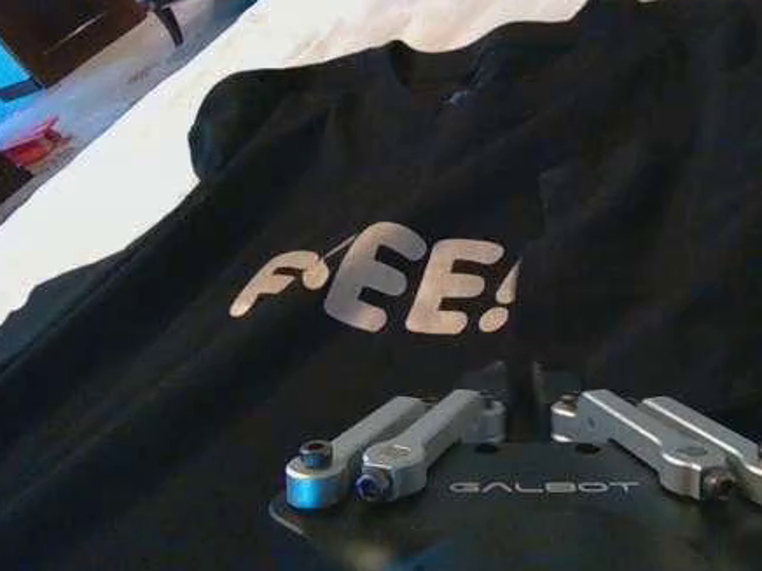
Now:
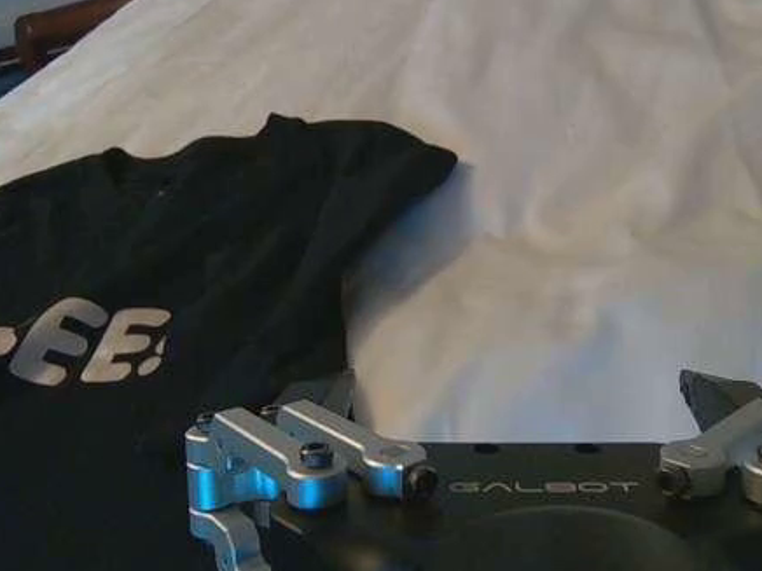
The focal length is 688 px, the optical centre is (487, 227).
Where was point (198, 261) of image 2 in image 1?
[529, 180]
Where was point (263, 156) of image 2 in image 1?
[585, 45]
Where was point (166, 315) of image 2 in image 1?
[499, 250]
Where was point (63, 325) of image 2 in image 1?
[379, 256]
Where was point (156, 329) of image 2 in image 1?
[488, 267]
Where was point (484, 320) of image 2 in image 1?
out of view
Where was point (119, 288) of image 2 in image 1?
[434, 213]
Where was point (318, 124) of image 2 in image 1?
[658, 2]
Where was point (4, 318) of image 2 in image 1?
[303, 240]
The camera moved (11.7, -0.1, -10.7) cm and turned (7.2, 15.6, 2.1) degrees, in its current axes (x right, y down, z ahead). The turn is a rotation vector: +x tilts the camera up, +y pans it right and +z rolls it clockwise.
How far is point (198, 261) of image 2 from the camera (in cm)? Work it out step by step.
In image 1: (529, 180)
Lens distortion: small
Corrected for the turn = (529, 180) rotated by (-7.2, -15.6, -2.1) degrees = (339, 269)
Parallax in x = 339 - 198 = 141 px
Pixels from centre = 339 - 487 = -148 px
Depth = (focal length * move right - pixels from centre * move ahead) / parallax = (688 * 11.7 - (-148) * (-10.7)) / 141 = (8049.6 - 1583.6) / 141 = 6466 / 141 = 45.9 cm
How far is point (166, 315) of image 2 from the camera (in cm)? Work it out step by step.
In image 1: (499, 250)
Lens distortion: small
Corrected for the turn = (499, 250) rotated by (-7.2, -15.6, -2.1) degrees = (309, 343)
Parallax in x = 309 - 166 = 143 px
Pixels from centre = 309 - 487 = -178 px
Depth = (focal length * move right - pixels from centre * move ahead) / parallax = (688 * 11.7 - (-178) * (-10.7)) / 143 = (8049.6 - 1904.6) / 143 = 6145 / 143 = 43.0 cm
